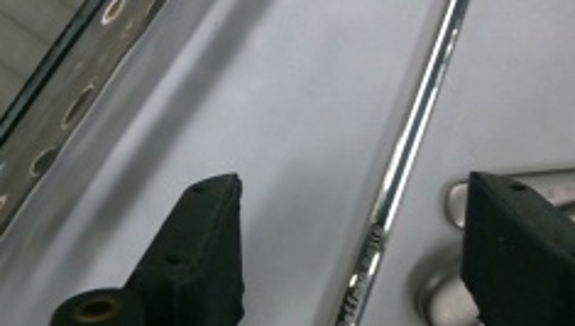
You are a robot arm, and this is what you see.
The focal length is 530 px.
- depth of pixel (37, 69): 4 inches
- pixel (294, 189) camera distance: 5 inches
- pixel (255, 312)-pixel (522, 278) closer to camera: pixel (522, 278)
- pixel (28, 52) distance from viewpoint: 4 inches
- pixel (42, 207) depth: 5 inches
- measured depth of pixel (272, 155): 5 inches
